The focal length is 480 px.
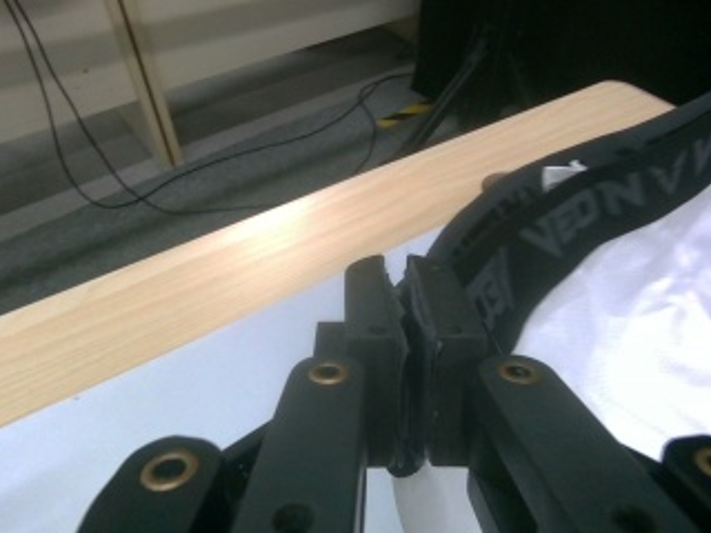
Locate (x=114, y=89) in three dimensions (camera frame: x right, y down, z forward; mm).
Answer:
(-601, -440, 1180)

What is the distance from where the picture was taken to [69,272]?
3.814 feet

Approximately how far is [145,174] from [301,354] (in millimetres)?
1315

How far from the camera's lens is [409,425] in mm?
88

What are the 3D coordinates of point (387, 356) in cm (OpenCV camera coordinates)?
(0.5, 1.5, 8.0)

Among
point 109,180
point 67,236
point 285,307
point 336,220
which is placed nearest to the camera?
point 285,307

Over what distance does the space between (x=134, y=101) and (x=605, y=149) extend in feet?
4.259

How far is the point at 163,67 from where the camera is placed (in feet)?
4.055

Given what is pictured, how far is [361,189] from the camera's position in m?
0.408

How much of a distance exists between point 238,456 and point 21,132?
1.324 m

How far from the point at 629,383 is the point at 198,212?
48.57 inches

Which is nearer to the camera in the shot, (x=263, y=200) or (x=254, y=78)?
(x=263, y=200)

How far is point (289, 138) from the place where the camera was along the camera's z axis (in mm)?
1546

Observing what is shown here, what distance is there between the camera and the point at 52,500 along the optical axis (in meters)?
0.221

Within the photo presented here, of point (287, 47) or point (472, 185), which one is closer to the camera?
point (472, 185)

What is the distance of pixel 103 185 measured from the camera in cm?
137.2

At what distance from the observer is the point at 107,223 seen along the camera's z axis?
1274 mm

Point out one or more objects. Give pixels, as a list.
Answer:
- band [545,223]
